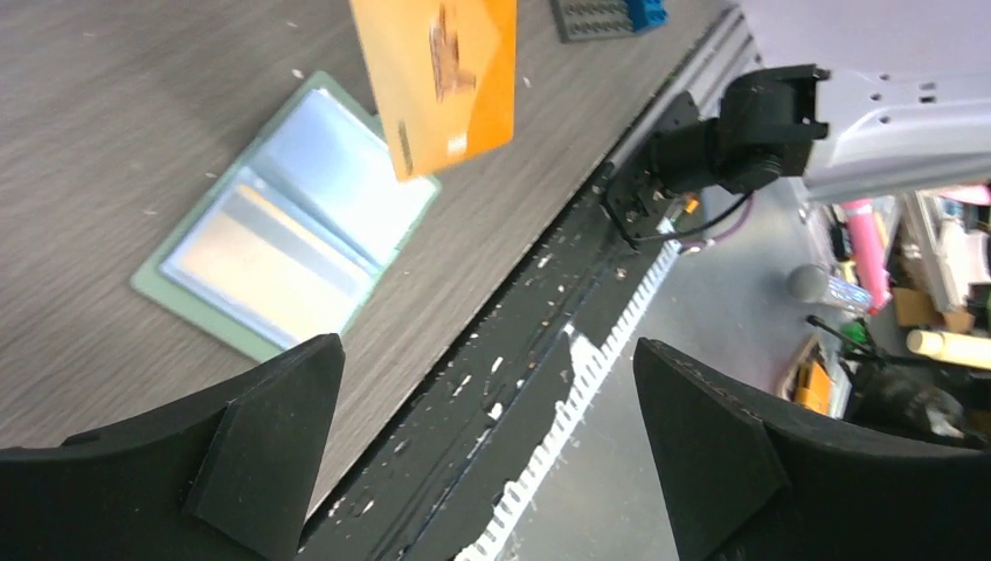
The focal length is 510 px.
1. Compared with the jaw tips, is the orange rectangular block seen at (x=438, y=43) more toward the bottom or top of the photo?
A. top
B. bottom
A
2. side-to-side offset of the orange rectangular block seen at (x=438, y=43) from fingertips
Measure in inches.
Left by 0.6 in
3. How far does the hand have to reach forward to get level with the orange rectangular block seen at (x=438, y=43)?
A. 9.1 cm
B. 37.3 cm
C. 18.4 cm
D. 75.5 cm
A
